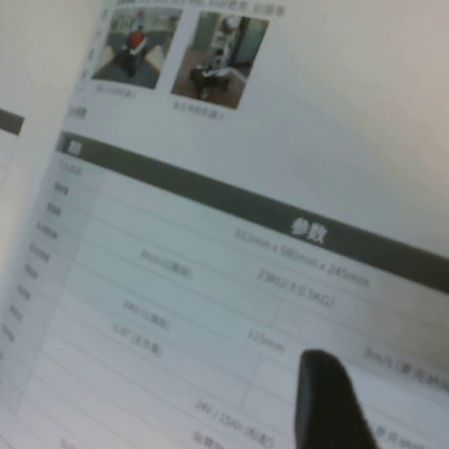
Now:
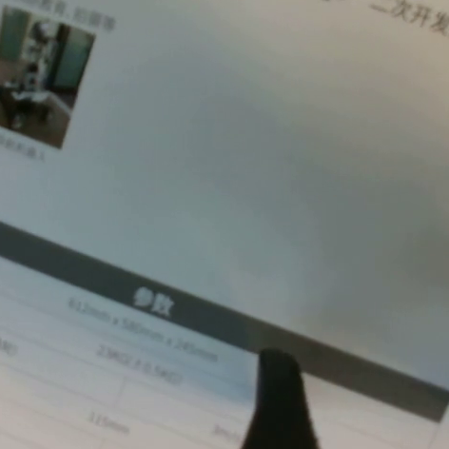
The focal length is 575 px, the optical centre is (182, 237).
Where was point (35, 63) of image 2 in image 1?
[221, 48]
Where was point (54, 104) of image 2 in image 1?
[234, 75]
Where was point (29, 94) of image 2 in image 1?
[214, 71]
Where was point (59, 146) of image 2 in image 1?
[235, 107]
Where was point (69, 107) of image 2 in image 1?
[245, 76]
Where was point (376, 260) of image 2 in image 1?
out of view
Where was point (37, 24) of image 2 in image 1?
[225, 20]
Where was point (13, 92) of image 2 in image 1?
[203, 72]
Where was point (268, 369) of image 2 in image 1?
on the gripper
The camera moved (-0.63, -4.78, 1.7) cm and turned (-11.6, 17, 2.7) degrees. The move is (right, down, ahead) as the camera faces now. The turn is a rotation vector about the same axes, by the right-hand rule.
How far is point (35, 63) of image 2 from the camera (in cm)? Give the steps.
Same point in image 1: (221, 48)
Lens distortion: small
Without the rotation = (221, 48) rotated by (11.6, -17, -2.7) degrees = (29, -98)
Shift in y = -98 - 63 = -161 px
Pixels from centre = -98 - 237 = -335 px
Depth = (focal length * move down - pixels from centre * move ahead) / shift = (575 * (-4.78) - (-335) * 1.7) / (-161) = (-2748.5 - (-569.5)) / (-161) = -2179 / (-161) = 13.5 cm
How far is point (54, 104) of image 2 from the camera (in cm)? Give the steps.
Same point in image 1: (234, 75)
Lens distortion: small
Without the rotation = (234, 75) rotated by (11.6, -17, -2.7) degrees = (46, -64)
Shift in y = -64 - 104 = -168 px
Pixels from centre = -64 - 237 = -301 px
Depth = (focal length * move down - pixels from centre * move ahead) / shift = (575 * (-4.78) - (-301) * 1.7) / (-168) = (-2748.5 - (-511.7)) / (-168) = -2236.8 / (-168) = 13.3 cm
